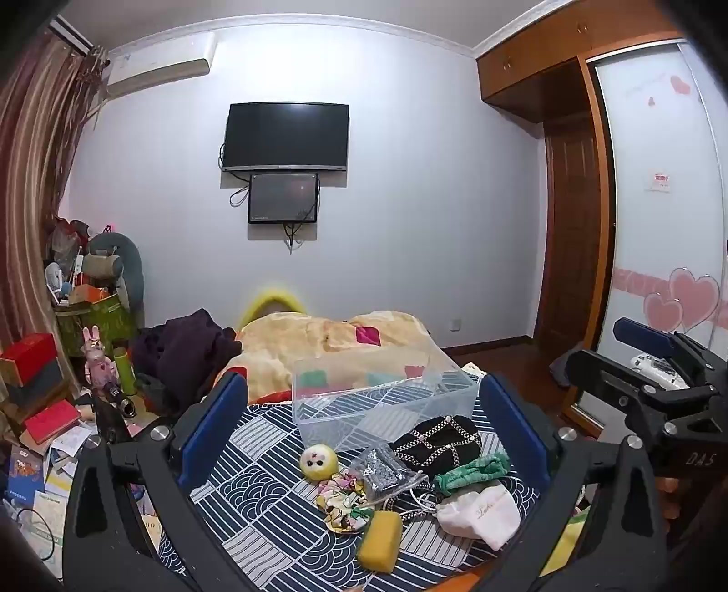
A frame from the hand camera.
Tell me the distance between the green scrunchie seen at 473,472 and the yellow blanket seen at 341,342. It's about 2 feet.
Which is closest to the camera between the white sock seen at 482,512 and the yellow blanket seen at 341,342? The white sock is the nearer one.
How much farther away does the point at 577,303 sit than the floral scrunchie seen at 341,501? About 5 feet further away.
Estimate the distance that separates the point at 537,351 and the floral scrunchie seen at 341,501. 8 feet or so.
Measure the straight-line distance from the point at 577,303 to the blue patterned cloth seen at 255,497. ~8 feet
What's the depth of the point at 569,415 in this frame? That's 4 feet.
